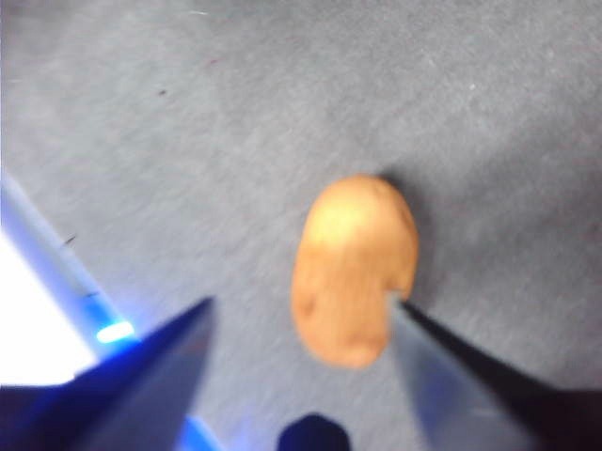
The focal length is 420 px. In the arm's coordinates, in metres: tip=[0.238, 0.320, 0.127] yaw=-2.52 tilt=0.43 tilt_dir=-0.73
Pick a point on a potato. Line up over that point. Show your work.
Potato: at (356, 268)
Going straight down, the gripper lands at: (320, 286)
Error right in the picture ≈ 0.016 m
Error up in the picture ≈ 0.009 m
Picture right, in the arm's axes = (cos(yaw), sin(yaw)) = (cos(-2.52), sin(-2.52)) = (-0.813, -0.582)
Picture up, in the arm's axes = (-sin(yaw), cos(yaw)) = (0.582, -0.813)
Move = error right × picture right + error up × picture up = 0.016 × (-0.813, -0.582) + 0.009 × (0.582, -0.813) = (-0.008, -0.017) m
New position = tip + move = (0.238, 0.320) + (-0.008, -0.017) = (0.230, 0.303) m
Length of the move = √((-0.008)² + (-0.017)²) = 0.019 m
Lined up to begin with (within 0.02 m)? 0.019 < 0.02, so yes
